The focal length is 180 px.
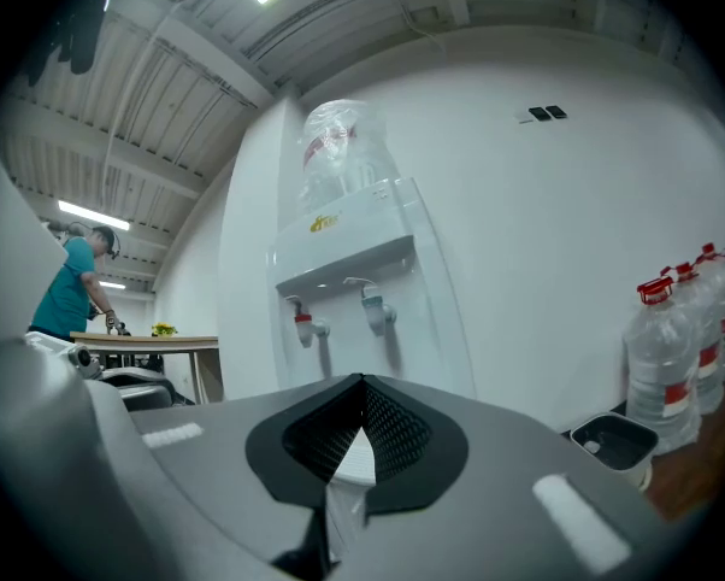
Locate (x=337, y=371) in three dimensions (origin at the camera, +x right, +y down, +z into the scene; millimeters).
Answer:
(-40, 131, 277)

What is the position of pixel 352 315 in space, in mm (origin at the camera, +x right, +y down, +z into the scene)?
(-16, 38, 280)

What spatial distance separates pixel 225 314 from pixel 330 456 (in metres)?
0.932

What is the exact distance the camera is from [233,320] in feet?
2.348

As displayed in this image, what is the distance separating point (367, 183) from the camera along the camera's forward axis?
13.28 inches

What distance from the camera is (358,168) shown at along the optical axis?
0.341 m

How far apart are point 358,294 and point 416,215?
14.3 cm

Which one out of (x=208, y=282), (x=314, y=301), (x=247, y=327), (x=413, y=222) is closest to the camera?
(x=413, y=222)

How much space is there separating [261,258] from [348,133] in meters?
0.544

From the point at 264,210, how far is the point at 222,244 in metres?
0.411

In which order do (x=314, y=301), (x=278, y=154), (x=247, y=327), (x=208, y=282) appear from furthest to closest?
(x=208, y=282), (x=278, y=154), (x=247, y=327), (x=314, y=301)

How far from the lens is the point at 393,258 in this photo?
0.255m

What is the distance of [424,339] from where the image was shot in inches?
8.95

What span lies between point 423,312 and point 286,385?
0.855 ft

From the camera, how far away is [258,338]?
0.617 m

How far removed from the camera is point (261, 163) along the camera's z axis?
2.753 feet

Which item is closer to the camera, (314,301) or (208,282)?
(314,301)

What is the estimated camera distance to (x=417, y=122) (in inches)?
20.10

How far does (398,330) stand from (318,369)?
15.4 cm

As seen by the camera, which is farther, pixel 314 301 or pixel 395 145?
pixel 395 145

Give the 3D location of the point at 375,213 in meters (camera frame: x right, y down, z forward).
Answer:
(0.018, -0.108, 0.244)

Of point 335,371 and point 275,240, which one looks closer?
point 335,371

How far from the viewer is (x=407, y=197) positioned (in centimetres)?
22.9
